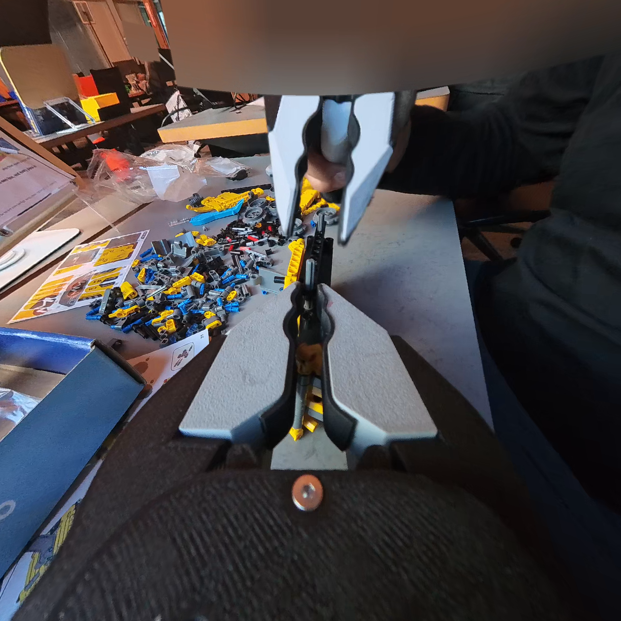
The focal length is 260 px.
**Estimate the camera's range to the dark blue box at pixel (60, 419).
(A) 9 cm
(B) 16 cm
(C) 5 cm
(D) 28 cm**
B

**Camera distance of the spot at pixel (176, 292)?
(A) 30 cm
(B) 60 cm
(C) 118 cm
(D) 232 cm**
A

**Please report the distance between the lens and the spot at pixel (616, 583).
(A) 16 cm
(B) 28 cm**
A

